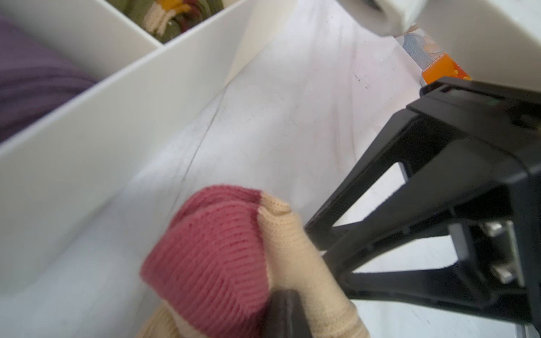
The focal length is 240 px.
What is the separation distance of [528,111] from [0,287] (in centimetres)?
17.4

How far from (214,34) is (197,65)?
0.048ft

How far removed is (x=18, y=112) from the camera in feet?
0.23

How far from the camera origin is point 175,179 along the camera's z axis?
0.440 ft

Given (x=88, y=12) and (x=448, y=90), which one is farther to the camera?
(x=448, y=90)

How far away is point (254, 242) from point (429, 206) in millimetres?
58

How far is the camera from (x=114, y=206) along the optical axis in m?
0.12

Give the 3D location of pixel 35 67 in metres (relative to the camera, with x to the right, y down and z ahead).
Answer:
(-0.068, -0.028, 0.075)

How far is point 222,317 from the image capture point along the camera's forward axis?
0.247ft

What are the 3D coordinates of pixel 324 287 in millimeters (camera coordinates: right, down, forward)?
(21, 43, 92)

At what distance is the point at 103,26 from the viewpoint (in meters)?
0.09

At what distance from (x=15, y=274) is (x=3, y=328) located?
0.069 ft

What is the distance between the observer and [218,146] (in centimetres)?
15.6

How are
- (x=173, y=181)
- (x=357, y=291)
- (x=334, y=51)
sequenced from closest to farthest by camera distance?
(x=357, y=291) → (x=173, y=181) → (x=334, y=51)

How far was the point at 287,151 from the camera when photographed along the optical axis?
0.604ft

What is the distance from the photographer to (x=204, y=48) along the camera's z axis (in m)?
0.10

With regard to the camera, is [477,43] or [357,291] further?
[357,291]

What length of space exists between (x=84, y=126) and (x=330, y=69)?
0.27 m

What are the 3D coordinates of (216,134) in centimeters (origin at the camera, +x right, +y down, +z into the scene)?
(-3.4, -2.1, 16.0)

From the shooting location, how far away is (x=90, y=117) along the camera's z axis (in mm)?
65

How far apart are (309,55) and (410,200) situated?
0.23 metres

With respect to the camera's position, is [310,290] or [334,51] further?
[334,51]

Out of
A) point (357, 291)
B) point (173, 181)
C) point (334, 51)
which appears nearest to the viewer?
point (357, 291)
